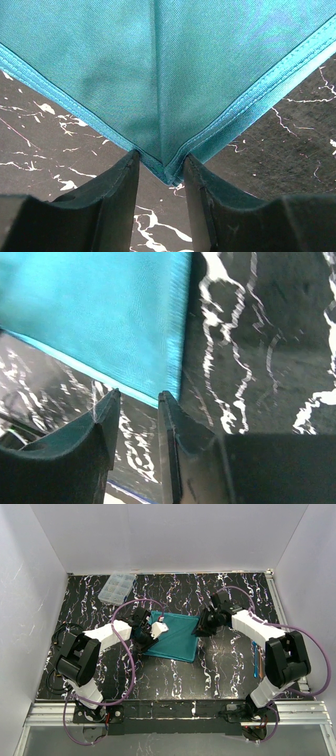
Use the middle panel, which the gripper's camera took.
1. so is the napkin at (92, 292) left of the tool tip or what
yes
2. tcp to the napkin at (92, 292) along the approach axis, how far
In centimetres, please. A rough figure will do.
9 cm
